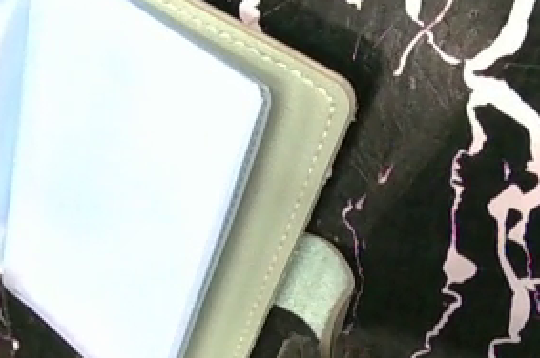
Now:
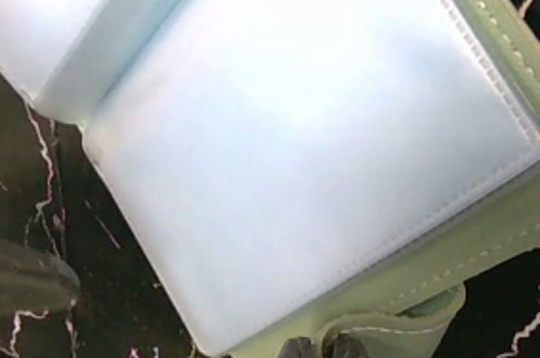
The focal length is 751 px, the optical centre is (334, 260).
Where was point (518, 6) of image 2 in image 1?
[399, 56]
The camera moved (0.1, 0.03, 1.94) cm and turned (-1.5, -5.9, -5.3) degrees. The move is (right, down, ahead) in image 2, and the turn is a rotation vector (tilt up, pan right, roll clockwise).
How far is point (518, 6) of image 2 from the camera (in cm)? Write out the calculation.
In image 1: (399, 56)
Lens distortion: small
Corrected for the turn = (399, 56) rotated by (1.5, 5.9, 5.3) degrees = (499, 42)
Parallax in y = 42 - 6 = 36 px
Pixels from centre = 42 - 260 = -218 px
Depth = (focal length * move down - pixels from centre * move ahead) / parallax = (751 * 0.03 - (-218) * 1.94) / 36 = (22.53 - (-422.92)) / 36 = 445.45 / 36 = 12.4 cm
